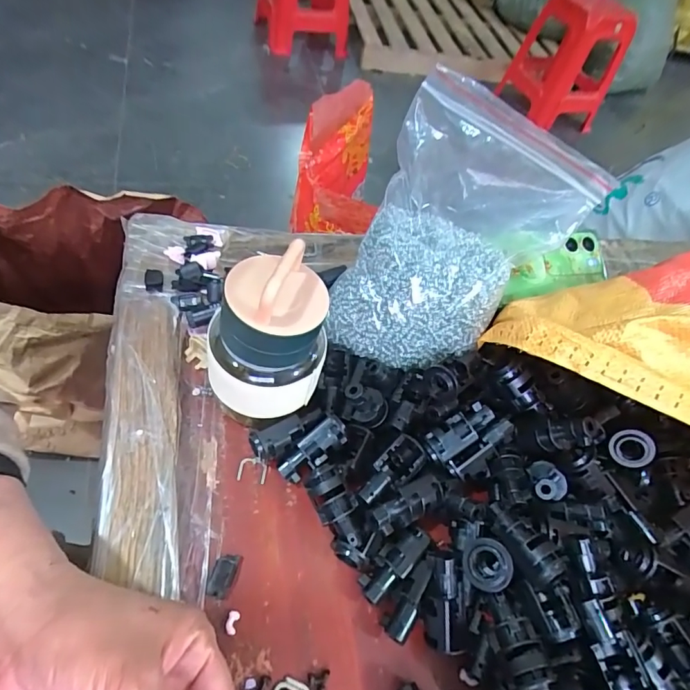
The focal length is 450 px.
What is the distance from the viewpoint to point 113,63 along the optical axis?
197.2cm

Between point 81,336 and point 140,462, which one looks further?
point 81,336

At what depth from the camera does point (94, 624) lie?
0.181 m

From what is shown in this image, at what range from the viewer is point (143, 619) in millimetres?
194

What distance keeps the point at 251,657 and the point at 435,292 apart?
0.813ft

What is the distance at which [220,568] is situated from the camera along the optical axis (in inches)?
10.74

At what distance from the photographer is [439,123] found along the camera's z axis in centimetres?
30.3

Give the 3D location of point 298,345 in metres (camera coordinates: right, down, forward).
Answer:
(-0.027, 0.001, 0.259)

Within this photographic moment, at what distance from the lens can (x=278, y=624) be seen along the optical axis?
0.265 metres

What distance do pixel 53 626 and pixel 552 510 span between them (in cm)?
28.0

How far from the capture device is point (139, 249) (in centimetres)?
37.9

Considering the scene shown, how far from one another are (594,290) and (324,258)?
229 mm

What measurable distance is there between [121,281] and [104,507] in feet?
0.591

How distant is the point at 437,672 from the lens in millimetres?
267

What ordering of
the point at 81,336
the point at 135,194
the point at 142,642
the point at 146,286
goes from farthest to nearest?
the point at 135,194 > the point at 81,336 > the point at 146,286 > the point at 142,642

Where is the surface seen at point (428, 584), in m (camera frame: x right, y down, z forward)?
(0.050, 0.143, 0.270)

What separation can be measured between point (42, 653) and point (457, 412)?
0.250 meters

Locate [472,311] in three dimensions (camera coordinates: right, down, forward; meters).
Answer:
(0.091, -0.024, 0.321)

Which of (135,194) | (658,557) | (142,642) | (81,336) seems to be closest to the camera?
(142,642)

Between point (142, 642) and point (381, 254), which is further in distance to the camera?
point (381, 254)

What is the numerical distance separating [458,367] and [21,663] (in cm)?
27.7

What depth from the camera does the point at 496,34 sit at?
2230 millimetres

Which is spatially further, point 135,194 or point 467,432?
point 135,194
